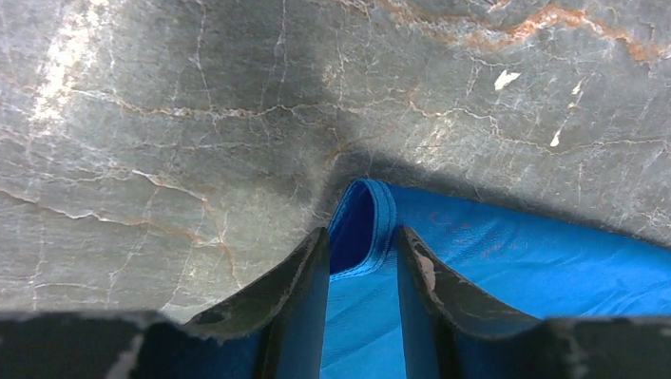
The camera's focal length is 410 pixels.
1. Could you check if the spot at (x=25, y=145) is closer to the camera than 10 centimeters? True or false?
False.
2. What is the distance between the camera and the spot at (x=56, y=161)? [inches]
About 5.0 inches.
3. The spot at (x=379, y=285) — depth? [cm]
20.0 centimeters, roughly.
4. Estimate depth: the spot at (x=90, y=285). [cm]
The depth is 15.6 centimeters.
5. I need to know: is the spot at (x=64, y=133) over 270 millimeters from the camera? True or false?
False.
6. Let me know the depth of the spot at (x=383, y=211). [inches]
That's 6.2 inches.
